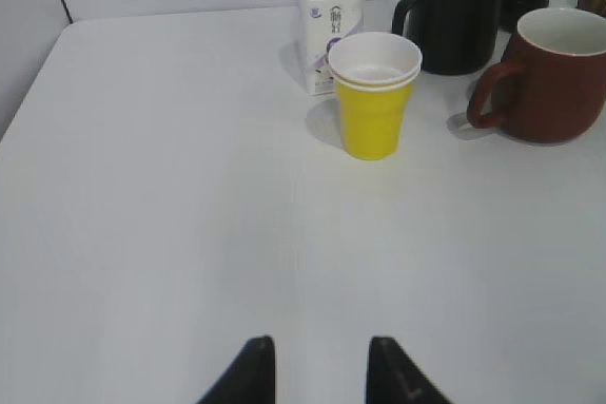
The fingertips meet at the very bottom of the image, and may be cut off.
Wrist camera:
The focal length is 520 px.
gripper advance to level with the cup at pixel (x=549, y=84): 13 in
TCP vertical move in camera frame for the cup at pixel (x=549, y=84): up
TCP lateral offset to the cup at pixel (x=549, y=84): 7 in right
